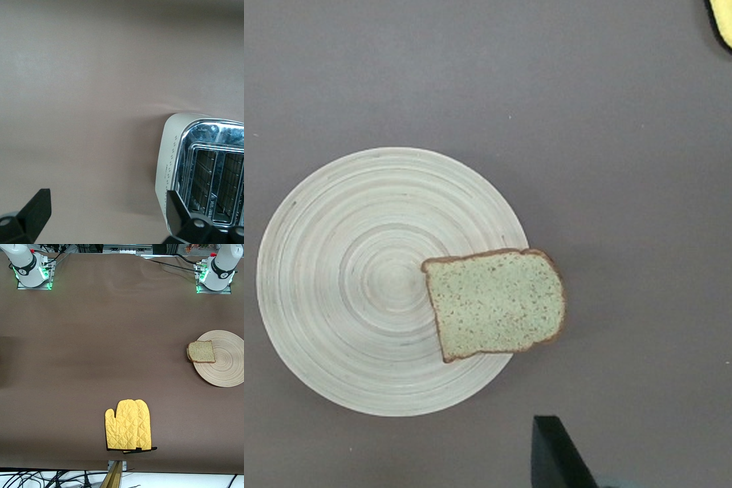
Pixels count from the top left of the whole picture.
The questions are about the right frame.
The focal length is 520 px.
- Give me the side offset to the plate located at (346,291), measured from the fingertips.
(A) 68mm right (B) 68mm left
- (B) 68mm left
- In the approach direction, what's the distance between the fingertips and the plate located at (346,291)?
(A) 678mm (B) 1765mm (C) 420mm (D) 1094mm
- (C) 420mm
